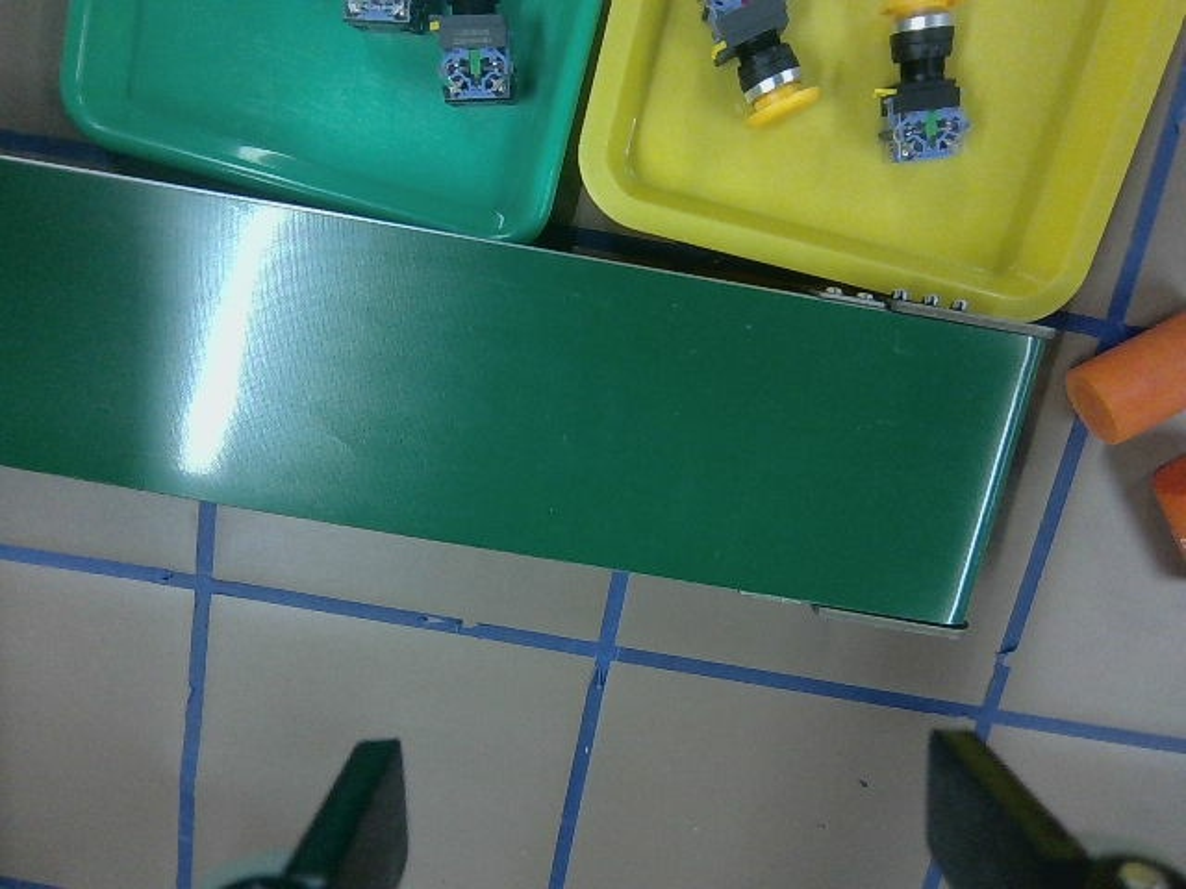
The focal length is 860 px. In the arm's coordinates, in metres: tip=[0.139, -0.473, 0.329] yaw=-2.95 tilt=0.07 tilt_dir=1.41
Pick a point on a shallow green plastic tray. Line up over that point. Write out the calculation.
Shallow green plastic tray: pixel (262, 93)
Spot straight below the gripper: (636, 467)
Offset right in the picture ~ -0.191 m
Offset up in the picture ~ 0.190 m
Picture right, in the arm's axes = (cos(yaw), sin(yaw)) = (cos(-2.95), sin(-2.95)) = (-0.982, -0.190)
Picture up, in the arm's axes = (-sin(yaw), cos(yaw)) = (0.190, -0.982)
Move = offset right * picture right + offset up * picture up = -0.191 * (-0.982, -0.190) + 0.190 * (0.190, -0.982) = (0.224, -0.150) m
Goal = tip + move = (0.139, -0.473) + (0.224, -0.150) = (0.363, -0.623) m
Distance to move = sqrt(0.224**2 + (-0.150)**2) = 0.270 m
Lined up to begin with (within 0.02 m)? 0.270 >= 0.02, so no
